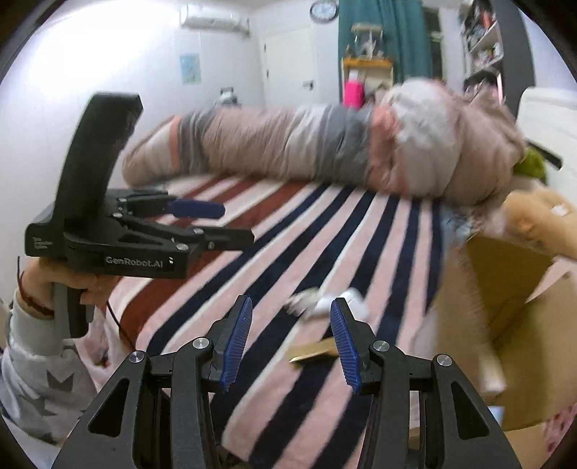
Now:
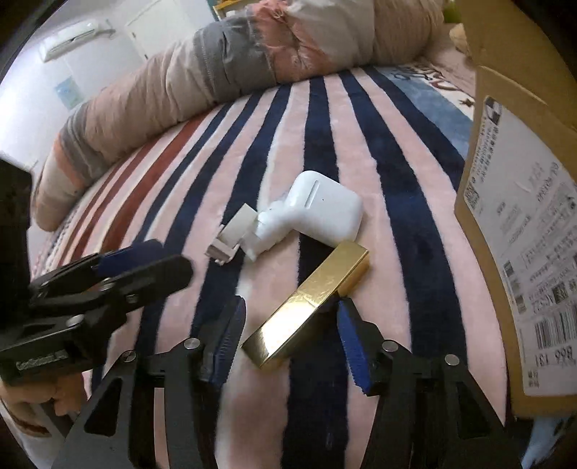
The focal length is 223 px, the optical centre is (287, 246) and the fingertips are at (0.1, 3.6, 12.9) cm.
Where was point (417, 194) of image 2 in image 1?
[400, 323]
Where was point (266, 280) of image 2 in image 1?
[307, 331]
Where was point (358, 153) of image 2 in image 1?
[384, 286]
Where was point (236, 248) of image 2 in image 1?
[302, 310]
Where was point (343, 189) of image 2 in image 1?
[364, 305]
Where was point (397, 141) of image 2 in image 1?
[411, 286]
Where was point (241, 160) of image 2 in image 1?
[318, 255]
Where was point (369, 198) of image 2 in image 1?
[374, 315]
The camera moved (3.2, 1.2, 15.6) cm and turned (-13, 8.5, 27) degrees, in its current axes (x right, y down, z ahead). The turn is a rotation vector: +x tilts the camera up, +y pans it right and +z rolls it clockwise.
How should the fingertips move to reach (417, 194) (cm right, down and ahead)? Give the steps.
Same point in image 1: (400, 323)
Lens distortion: too large to triangulate
Depth by eye ≈ 14.7 cm
Right of the camera ≈ 9.9 cm
Down from the camera ≈ -4.0 cm
Offset = (right, down, depth) - fingertips = (9.9, -4.0, 14.7) - (0.1, 3.6, 12.9) = (9.8, -7.6, 1.8) cm
Is that point where the fingertips would close? no
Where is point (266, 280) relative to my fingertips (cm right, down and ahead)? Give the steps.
Same point in image 1: (307, 331)
Lens distortion: too large to triangulate
Depth by eye ≈ 14.6 cm
Right of the camera = (x - centre x) * depth / focal length = (266 - 287) * 14.6 / 223 = -1.4 cm
Down from the camera = (y - centre y) * depth / focal length = (280 - 246) * 14.6 / 223 = 2.2 cm
Offset = (right, down, depth) - fingertips = (-1.4, 2.2, 14.6) - (0.1, 3.6, 12.9) = (-1.5, -1.4, 1.7) cm
Is that point where the fingertips would close? no
